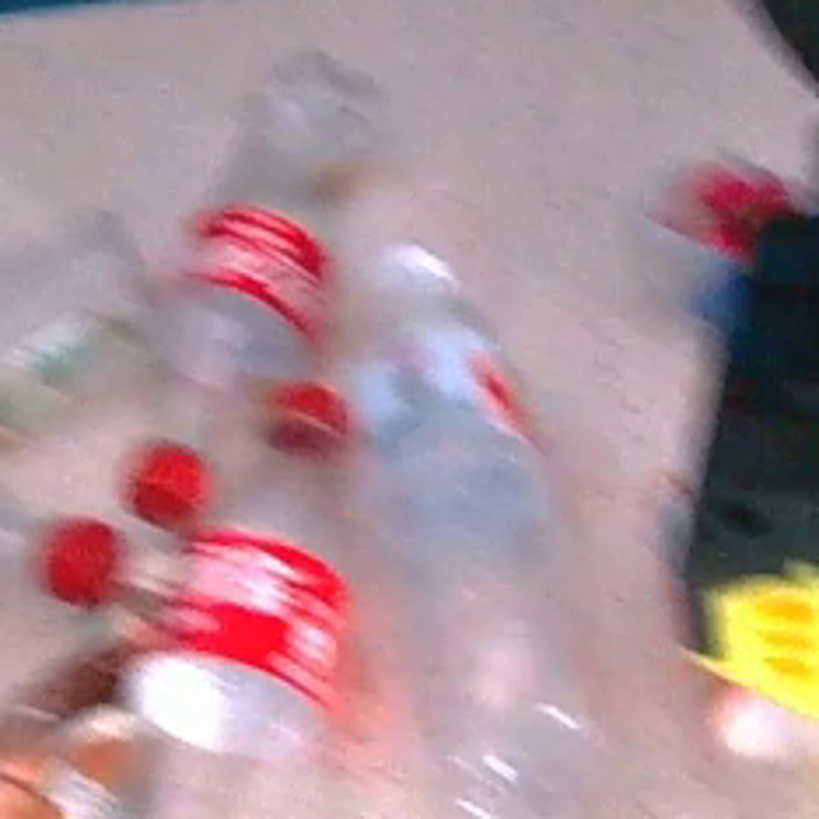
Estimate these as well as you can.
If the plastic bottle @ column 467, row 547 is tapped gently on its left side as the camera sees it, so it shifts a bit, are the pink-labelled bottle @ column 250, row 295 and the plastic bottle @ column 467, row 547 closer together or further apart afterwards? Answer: further apart
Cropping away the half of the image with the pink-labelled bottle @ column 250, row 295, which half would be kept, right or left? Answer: right
